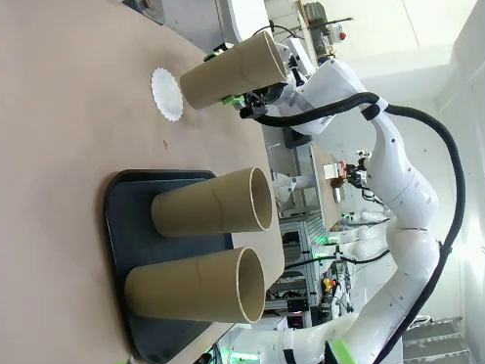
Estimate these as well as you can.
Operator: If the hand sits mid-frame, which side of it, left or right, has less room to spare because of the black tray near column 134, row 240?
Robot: left
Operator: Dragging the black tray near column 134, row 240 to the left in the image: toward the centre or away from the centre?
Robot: away from the centre
